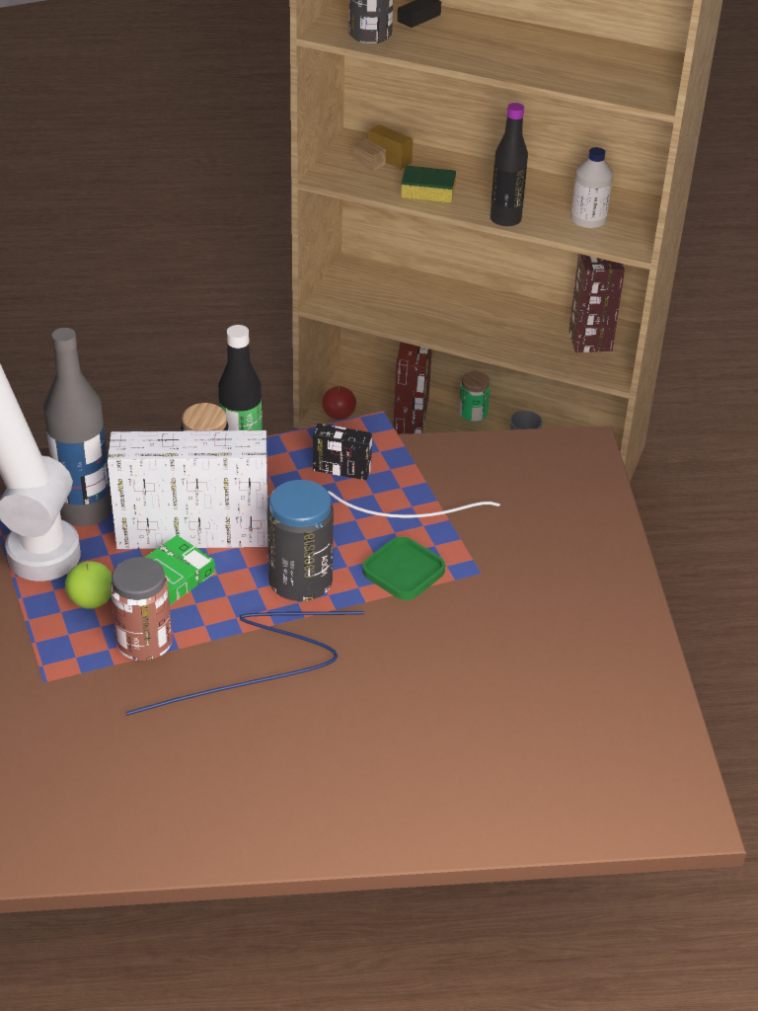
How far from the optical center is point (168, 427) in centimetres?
358.8

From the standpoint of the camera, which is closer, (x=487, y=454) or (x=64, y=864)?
(x=64, y=864)

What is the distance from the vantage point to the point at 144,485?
2.20 m

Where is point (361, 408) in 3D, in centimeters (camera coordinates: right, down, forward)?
(-3.8, -21.3, 363.5)

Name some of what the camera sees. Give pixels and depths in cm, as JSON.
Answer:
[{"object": "bottle", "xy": [77, 435], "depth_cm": 219.7}, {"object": "jar", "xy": [141, 608], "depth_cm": 205.0}]

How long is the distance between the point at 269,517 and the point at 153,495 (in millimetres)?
179

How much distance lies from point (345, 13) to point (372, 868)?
177.8 centimetres

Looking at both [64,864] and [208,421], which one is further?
[208,421]

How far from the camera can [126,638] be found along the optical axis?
2.09m

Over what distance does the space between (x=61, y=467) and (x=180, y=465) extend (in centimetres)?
15.8

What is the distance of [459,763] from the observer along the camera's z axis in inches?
79.13

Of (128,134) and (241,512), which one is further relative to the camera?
(128,134)

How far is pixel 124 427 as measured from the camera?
141.10 inches

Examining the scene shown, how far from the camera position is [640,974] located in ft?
8.56

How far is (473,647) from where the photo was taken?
2.15 meters

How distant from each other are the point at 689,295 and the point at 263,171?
1188 millimetres

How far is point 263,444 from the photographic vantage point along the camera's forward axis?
2198mm

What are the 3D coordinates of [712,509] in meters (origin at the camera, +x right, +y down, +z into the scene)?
(0.691, 0.009, 3.435)
